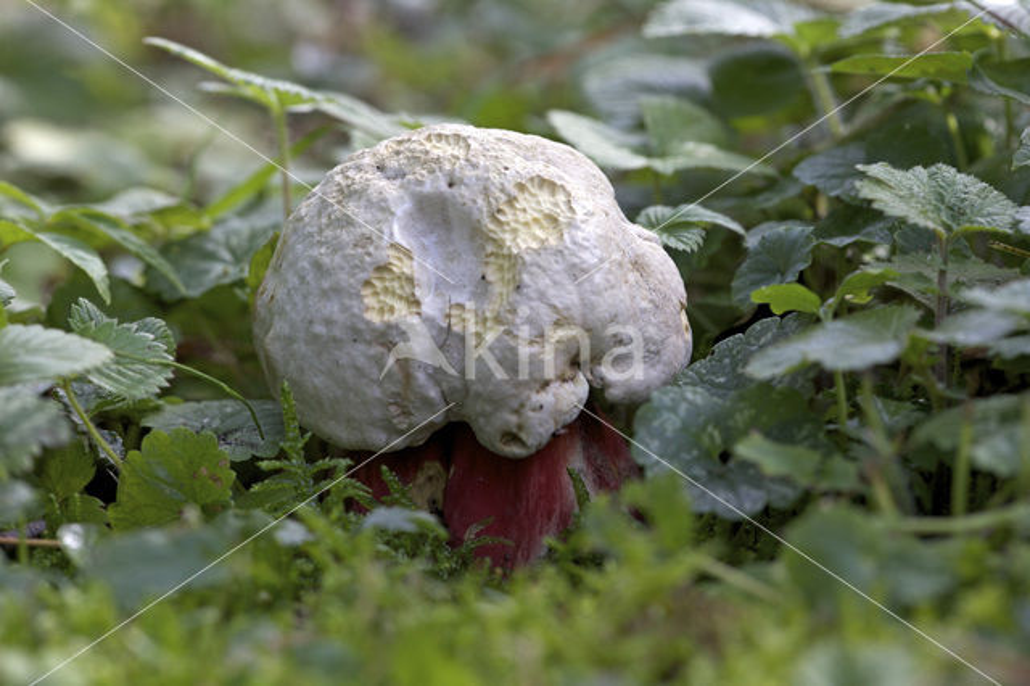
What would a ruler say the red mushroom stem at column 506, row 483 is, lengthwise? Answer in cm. 8.5 cm.
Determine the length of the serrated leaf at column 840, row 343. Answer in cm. 4.7 cm.
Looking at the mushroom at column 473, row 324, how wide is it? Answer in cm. 12.3 cm.
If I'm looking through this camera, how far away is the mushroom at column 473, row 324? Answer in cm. 40.1 cm.
